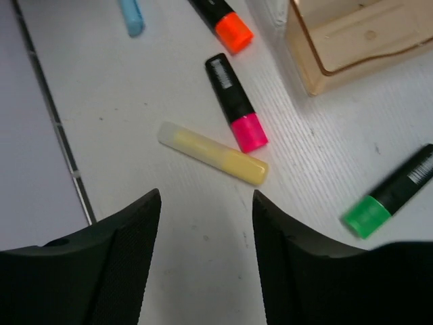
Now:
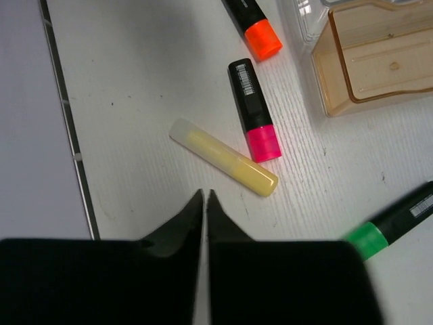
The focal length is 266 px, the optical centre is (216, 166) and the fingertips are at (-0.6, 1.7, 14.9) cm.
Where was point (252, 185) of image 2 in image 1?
[244, 176]
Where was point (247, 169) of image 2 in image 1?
[237, 161]
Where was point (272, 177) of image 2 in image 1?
[263, 165]
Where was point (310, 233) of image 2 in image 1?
[310, 216]
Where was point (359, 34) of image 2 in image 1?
[328, 10]
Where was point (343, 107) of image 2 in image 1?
[320, 84]
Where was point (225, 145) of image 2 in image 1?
[211, 140]
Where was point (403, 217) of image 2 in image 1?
[402, 186]
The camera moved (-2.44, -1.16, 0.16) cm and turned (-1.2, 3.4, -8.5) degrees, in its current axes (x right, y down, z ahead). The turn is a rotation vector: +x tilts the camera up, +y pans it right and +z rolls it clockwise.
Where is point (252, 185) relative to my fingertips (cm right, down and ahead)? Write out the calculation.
Same point in image 1: (244, 176)
Lens distortion: small
With the camera's turn undone = (244, 176) rotated by (1.2, -3.4, 8.5) degrees = (227, 173)
Parallax in x = 227 − 252 = -25 px
Pixels from centre = 227 − 216 = 11 px
Depth = (focal length × move right − pixels from centre × move ahead) ÷ parallax = (266 × (-2.44) − 11 × 0.16) ÷ (-25) = (-649.04 − 1.76) ÷ (-25) = -650.8 ÷ (-25) = 26.0 cm
Right of the camera = (x − centre x) × depth ÷ focal length = (252 − 216) × 26.0 ÷ 266 = 3.5 cm
Down from the camera = (y − centre y) × depth ÷ focal length = (185 − 166) × 26.0 ÷ 266 = 1.9 cm
Offset = (right, down, depth) − fingertips = (3.5, 1.9, 26.0) − (-0.6, 1.7, 14.9) = (4.1, 0.2, 11.1) cm
Between the fingers? no
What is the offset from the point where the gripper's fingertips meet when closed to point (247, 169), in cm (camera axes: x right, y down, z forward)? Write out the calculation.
Same point in image 1: (237, 161)
Lens distortion: small
With the camera's turn undone = (237, 161) rotated by (1.2, -3.4, 8.5) degrees = (222, 157)
Parallax in x = 222 − 247 = -25 px
Pixels from centre = 222 − 216 = 6 px
Depth = (focal length × move right − pixels from centre × move ahead) ÷ parallax = (266 × (-2.44) − 6 × 0.16) ÷ (-25) = (-649.04 − 0.96) ÷ (-25) = -650 ÷ (-25) = 26.0 cm
Right of the camera = (x − centre x) × depth ÷ focal length = (247 − 216) × 26.0 ÷ 266 = 3.0 cm
Down from the camera = (y − centre y) × depth ÷ focal length = (169 − 166) × 26.0 ÷ 266 = 0.3 cm
Offset = (right, down, depth) − fingertips = (3.0, 0.3, 26.0) − (-0.6, 1.7, 14.9) = (3.6, -1.4, 11.1) cm
Between the fingers? no
